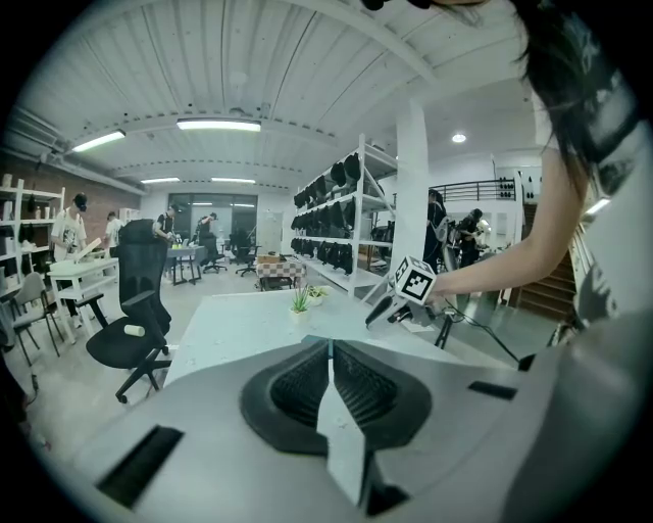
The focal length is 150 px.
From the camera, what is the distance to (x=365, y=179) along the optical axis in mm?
1368

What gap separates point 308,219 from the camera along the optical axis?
7.346 ft

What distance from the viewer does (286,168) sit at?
3.74 meters

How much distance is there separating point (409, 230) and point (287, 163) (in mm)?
3628

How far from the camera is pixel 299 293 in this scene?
1.557 feet

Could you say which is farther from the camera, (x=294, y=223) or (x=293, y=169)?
(x=293, y=169)

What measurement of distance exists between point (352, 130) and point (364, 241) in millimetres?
2189

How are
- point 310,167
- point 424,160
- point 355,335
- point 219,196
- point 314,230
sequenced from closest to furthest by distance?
point 355,335
point 424,160
point 314,230
point 310,167
point 219,196

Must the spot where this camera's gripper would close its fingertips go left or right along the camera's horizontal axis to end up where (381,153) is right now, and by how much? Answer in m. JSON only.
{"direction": "right", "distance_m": 0.512}

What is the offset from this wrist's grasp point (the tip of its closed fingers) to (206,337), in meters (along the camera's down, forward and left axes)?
(0.152, 0.222, 0.342)

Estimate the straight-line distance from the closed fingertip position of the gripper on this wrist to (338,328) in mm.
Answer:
385

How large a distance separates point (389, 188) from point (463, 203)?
2846 mm

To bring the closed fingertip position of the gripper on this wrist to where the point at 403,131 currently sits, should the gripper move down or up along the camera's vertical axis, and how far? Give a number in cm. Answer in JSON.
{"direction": "up", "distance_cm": 143.1}

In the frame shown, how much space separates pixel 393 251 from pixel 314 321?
1248mm

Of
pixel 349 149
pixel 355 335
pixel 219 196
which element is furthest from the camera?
pixel 219 196

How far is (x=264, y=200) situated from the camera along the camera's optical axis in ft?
15.44

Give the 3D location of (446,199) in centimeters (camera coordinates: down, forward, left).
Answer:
(-236.5, 470.9, -442.0)

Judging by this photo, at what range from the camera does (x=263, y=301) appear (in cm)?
60.1

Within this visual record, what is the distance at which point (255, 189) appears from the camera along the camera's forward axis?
4530mm

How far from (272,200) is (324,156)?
2.48 m

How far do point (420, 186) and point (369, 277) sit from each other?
1110 millimetres

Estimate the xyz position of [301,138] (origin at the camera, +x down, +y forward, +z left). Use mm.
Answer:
(-2112, 2177, 457)

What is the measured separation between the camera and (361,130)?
2086 mm

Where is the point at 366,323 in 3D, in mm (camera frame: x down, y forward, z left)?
(157, 376, -99)

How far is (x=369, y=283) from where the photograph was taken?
5.040 feet

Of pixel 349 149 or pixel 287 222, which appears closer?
pixel 349 149

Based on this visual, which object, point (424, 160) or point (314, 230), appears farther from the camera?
point (314, 230)
